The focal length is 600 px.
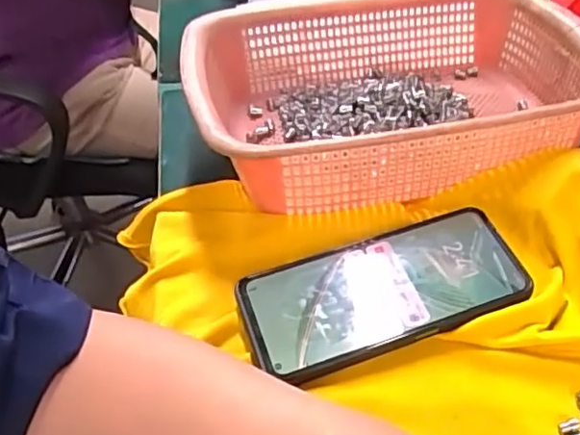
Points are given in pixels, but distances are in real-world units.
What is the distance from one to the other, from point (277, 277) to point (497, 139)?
0.166m

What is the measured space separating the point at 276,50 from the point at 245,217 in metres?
0.186

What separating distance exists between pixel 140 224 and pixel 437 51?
0.306 m

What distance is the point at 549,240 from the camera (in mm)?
351

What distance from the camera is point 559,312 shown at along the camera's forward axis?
33.2 centimetres

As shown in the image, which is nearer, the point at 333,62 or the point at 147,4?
the point at 333,62

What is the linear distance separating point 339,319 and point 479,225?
0.111 meters

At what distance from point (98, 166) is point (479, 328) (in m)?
0.897

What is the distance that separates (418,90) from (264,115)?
0.128m

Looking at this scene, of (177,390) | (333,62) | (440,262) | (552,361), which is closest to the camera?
(177,390)

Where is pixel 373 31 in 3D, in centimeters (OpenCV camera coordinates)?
(7.6, -16.0, 54.1)

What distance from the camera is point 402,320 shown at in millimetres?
323

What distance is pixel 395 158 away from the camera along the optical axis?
379 millimetres

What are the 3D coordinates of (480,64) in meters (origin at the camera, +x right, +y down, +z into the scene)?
(0.177, -0.140, 0.554)

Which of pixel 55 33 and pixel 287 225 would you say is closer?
pixel 287 225

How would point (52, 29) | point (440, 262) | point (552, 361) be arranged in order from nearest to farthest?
point (552, 361)
point (440, 262)
point (52, 29)

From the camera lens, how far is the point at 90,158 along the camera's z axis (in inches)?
43.38

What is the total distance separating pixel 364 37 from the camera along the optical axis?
0.541 m

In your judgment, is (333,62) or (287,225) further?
(333,62)

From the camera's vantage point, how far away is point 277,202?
40.2 centimetres

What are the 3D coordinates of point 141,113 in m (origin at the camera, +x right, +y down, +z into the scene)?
(-0.249, -0.176, 1.136)

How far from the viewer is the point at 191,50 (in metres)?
0.457

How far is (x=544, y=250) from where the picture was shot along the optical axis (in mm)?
357
